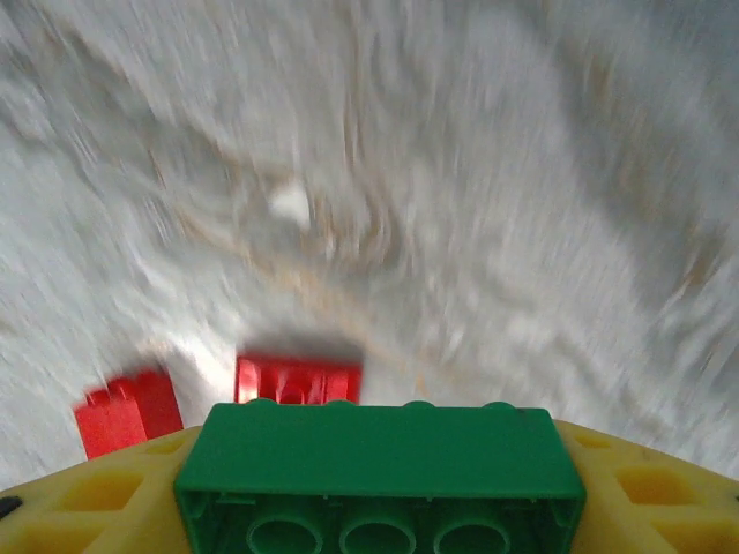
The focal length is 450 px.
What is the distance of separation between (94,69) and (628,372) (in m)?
0.301

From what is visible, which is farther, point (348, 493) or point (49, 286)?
point (49, 286)

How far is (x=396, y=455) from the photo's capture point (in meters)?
0.070

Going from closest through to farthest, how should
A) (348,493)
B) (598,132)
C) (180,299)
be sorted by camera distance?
(348,493), (598,132), (180,299)

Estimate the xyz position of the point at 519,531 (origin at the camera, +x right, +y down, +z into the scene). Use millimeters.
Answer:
(25, 43, 75)

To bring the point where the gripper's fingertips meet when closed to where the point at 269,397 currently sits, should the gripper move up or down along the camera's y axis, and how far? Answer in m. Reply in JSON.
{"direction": "down", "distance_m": 0.021}

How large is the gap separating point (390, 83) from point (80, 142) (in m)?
0.154

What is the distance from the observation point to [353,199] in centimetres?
21.8

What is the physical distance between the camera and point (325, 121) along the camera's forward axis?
0.213m

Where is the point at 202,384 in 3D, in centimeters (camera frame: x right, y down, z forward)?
(-8.8, 5.6, 23.6)

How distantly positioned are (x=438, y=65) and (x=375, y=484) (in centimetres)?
19.4

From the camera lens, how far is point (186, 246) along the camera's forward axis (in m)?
0.225

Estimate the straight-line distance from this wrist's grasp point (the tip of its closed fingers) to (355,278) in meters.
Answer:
0.135

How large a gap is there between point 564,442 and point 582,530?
0.014 meters

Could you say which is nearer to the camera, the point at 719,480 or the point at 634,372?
the point at 719,480

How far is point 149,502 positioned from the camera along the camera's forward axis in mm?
64

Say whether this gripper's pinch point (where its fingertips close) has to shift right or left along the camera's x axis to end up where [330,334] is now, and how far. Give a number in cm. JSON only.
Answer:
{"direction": "left", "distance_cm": 2.1}

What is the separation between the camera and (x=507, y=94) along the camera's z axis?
0.682ft

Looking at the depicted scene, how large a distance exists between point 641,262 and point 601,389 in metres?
0.067

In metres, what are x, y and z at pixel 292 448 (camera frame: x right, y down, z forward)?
(-0.012, 0.027, 0.072)

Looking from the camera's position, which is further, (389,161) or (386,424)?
(389,161)

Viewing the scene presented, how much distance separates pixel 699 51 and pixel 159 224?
0.265 metres

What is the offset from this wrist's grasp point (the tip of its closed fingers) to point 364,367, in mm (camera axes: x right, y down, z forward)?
(-5, 11, 137)

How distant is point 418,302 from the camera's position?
0.225 meters

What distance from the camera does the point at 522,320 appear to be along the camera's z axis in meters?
0.224

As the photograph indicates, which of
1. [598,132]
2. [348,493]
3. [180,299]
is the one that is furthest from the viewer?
[180,299]

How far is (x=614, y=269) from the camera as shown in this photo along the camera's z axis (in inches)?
8.59
